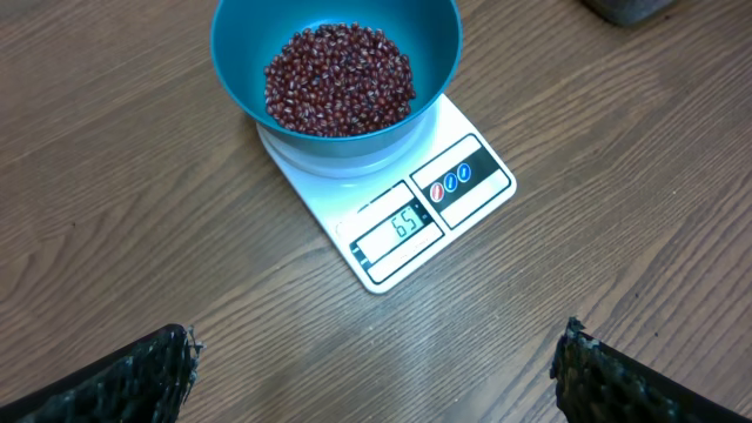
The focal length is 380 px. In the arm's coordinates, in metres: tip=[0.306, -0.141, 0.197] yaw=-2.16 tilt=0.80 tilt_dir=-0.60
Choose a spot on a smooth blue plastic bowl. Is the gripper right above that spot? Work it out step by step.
Smooth blue plastic bowl: at (256, 24)
Spot straight below the gripper: (373, 348)
Error right in the picture ≈ -0.092 m
Error up in the picture ≈ 0.232 m
Picture right, in the arm's axes = (cos(yaw), sin(yaw)) = (cos(-2.16), sin(-2.16)) = (-0.556, -0.831)
Picture up, in the arm's axes = (-sin(yaw), cos(yaw)) = (0.831, -0.556)
Move = error right × picture right + error up × picture up = -0.092 × (-0.556, -0.831) + 0.232 × (0.831, -0.556) = (0.244, -0.053) m
New position = tip + move = (0.306, -0.141) + (0.244, -0.053) = (0.550, -0.194) m
Distance to move = √(0.244² + (-0.053)²) = 0.250 m
Lined up (within 0.02 m)? 0.250 ≥ 0.02, so no
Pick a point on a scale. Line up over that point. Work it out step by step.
Scale: at (395, 200)
Spot straight below the gripper: (373, 348)
Error right in the picture ≈ 0.016 m
Error up in the picture ≈ 0.111 m
Picture right, in the arm's axes = (cos(yaw), sin(yaw)) = (cos(-2.16), sin(-2.16)) = (-0.556, -0.831)
Picture up, in the arm's axes = (-sin(yaw), cos(yaw)) = (0.831, -0.556)
Move = error right × picture right + error up × picture up = 0.016 × (-0.556, -0.831) + 0.111 × (0.831, -0.556) = (0.083, -0.075) m
New position = tip + move = (0.306, -0.141) + (0.083, -0.075) = (0.389, -0.216) m
Distance to move = √(0.083² + (-0.075)²) = 0.112 m
Lined up before moving (within 0.02 m)? 0.112 ≥ 0.02, so no
